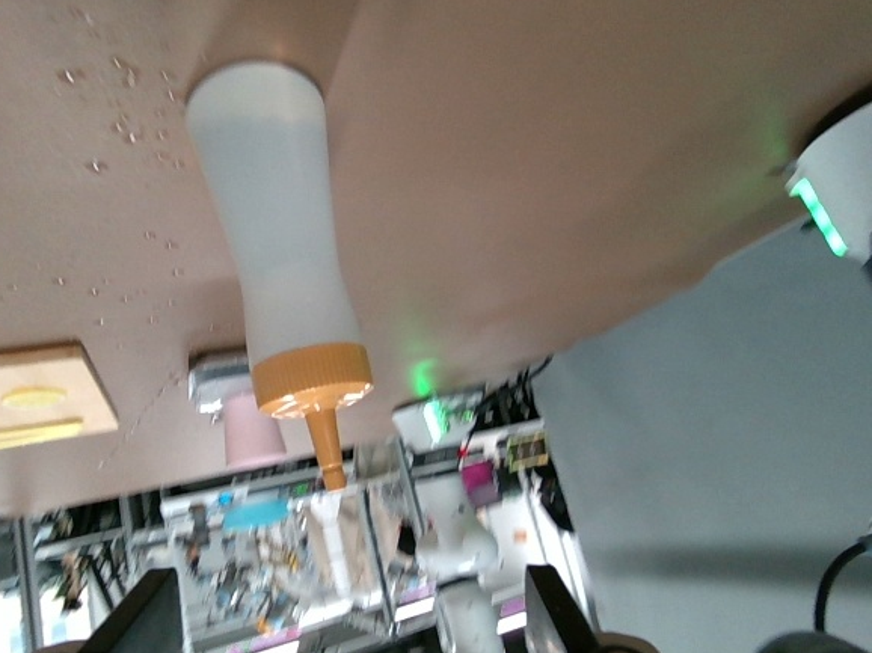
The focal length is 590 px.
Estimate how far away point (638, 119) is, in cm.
40.4
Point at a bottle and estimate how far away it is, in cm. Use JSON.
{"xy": [279, 252], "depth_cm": 26.8}
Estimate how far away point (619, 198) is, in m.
0.526
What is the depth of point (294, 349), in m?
0.257
